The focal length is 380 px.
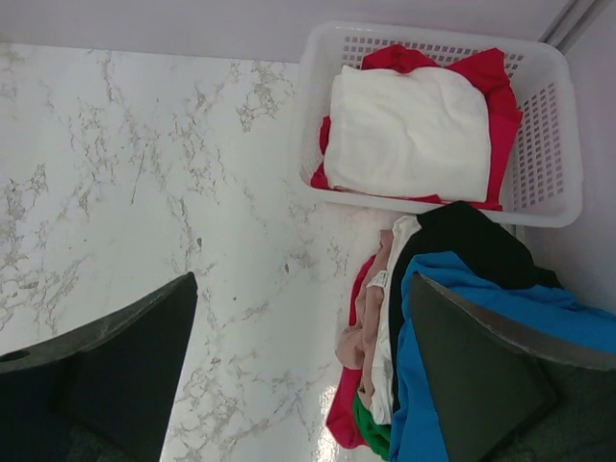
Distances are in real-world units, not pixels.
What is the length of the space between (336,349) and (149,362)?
0.38 metres

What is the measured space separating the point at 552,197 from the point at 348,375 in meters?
0.33

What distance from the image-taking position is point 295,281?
0.51 meters

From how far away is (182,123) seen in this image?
0.59 metres

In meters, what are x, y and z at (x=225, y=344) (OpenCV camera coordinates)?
(-0.105, 0.146, 0.489)

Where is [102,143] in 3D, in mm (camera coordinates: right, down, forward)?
(-316, -137, 579)

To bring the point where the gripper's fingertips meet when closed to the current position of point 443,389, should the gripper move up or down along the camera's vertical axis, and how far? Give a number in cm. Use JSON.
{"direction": "down", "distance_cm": 2.7}

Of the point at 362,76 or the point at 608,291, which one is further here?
the point at 362,76

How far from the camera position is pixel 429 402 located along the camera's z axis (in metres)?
0.35

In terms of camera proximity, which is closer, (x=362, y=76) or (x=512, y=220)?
(x=512, y=220)

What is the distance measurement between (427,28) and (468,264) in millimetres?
349

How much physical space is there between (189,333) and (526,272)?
1.313 ft

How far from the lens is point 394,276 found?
0.41 metres

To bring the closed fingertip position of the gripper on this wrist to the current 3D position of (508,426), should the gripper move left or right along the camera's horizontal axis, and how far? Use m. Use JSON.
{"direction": "right", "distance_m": 0.044}

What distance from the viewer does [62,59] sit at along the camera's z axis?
2.062 feet

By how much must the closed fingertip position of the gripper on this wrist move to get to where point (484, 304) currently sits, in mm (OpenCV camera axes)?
(179, 52, 223)

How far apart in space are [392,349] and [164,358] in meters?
0.32

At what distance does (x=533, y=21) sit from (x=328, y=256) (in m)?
0.42

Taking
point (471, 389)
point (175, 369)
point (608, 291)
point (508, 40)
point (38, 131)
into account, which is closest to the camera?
point (471, 389)

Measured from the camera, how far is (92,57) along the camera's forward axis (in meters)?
0.63

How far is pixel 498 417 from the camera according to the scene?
3.18 inches

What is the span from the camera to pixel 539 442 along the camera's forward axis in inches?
2.70

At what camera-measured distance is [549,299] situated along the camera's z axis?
40.1 cm

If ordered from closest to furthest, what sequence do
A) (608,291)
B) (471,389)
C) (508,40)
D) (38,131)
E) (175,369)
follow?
1. (471,389)
2. (175,369)
3. (608,291)
4. (508,40)
5. (38,131)

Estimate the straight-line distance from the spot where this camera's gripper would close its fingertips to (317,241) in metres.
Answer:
0.38

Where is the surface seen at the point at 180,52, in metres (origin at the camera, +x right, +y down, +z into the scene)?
(-0.210, -0.299, 0.623)

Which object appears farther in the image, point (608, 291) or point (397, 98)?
point (397, 98)
